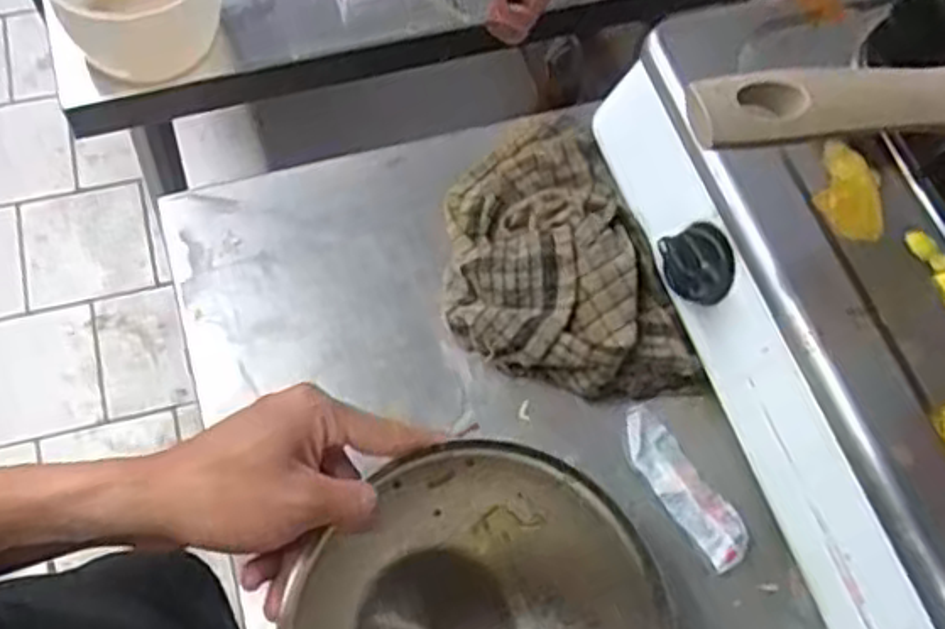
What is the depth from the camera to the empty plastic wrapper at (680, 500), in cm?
55.3
